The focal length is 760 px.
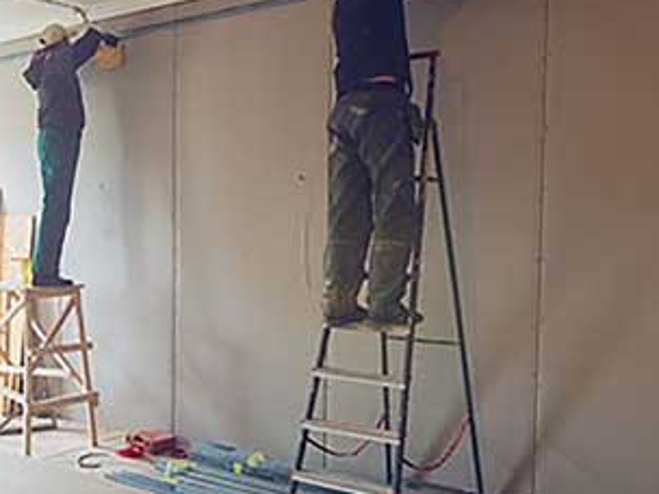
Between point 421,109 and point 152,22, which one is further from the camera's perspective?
point 152,22

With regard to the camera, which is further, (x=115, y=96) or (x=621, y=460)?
(x=115, y=96)

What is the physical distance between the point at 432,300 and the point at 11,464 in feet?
6.87

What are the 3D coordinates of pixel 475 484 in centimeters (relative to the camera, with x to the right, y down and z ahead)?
(63, 107, 354)

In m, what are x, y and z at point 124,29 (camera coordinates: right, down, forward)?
(-1.28, -1.36, 4.63)

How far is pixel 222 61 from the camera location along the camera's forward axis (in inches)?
167

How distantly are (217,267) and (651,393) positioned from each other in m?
2.22

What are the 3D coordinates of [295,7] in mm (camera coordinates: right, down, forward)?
(-190, -1242, 4001)

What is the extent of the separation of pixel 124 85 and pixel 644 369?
3251 millimetres

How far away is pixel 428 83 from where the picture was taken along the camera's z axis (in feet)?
11.7

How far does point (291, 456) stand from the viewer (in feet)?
13.2

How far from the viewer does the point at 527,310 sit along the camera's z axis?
346cm

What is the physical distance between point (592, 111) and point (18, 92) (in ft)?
12.4

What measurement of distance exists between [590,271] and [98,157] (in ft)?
9.93

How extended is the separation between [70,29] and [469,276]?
307cm

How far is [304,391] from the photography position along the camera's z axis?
158 inches

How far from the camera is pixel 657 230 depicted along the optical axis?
3.23 m

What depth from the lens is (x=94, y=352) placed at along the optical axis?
4.87 meters

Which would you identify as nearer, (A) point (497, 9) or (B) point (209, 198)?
(A) point (497, 9)

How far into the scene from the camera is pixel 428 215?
3.67 m

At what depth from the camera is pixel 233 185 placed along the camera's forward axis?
4.23m
